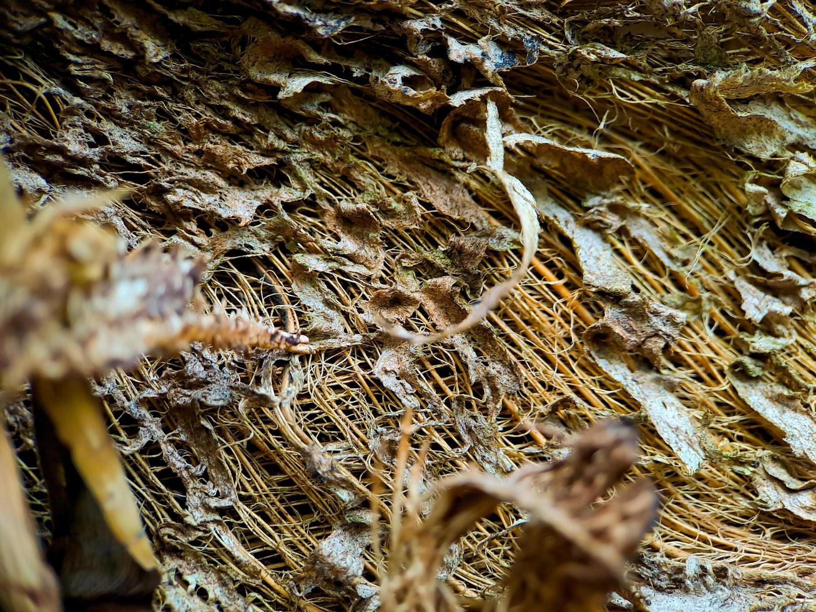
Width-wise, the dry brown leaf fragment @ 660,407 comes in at 1.1 centimetres.
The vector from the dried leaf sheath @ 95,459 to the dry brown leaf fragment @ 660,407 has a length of 17.0 centimetres.
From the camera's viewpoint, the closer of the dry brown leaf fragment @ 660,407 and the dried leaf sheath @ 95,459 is the dried leaf sheath.
